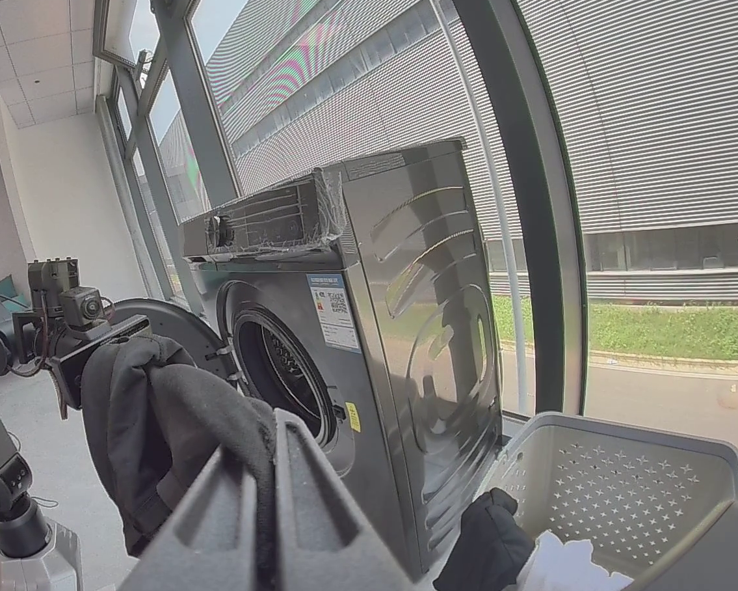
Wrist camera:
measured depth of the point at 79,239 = 320 centimetres
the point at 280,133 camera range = 127 centimetres
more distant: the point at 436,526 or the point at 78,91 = the point at 78,91
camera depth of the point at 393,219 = 48 centimetres
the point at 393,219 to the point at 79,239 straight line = 458 centimetres
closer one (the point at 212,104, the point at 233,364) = the point at 233,364
